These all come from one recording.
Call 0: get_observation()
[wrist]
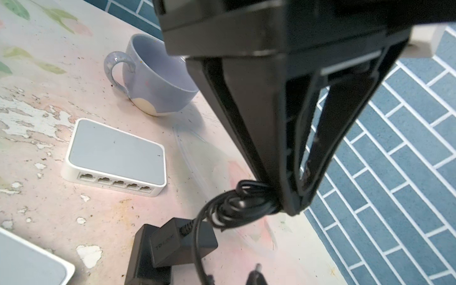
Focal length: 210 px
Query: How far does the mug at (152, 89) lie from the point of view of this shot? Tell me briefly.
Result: About 31.6 cm from the camera.
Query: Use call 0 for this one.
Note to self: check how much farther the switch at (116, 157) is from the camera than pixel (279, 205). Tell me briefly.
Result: The gap is 14.5 cm.
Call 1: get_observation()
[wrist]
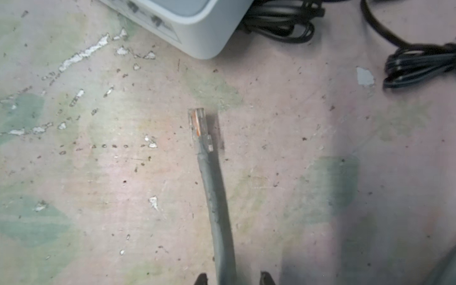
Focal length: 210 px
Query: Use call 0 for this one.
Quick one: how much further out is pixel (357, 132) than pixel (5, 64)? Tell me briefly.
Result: Approximately 23.6 cm.
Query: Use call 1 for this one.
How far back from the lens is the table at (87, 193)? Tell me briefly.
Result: Roughly 11.9 cm.
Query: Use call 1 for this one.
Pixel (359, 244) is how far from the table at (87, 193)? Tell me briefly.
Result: roughly 15.7 cm
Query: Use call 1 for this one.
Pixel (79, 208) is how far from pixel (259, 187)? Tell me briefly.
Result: Roughly 10.1 cm.
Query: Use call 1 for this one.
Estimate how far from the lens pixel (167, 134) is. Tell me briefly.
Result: Roughly 12.2 cm from the viewpoint.
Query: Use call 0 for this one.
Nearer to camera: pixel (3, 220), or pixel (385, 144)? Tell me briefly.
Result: Pixel (3, 220) sits closer.
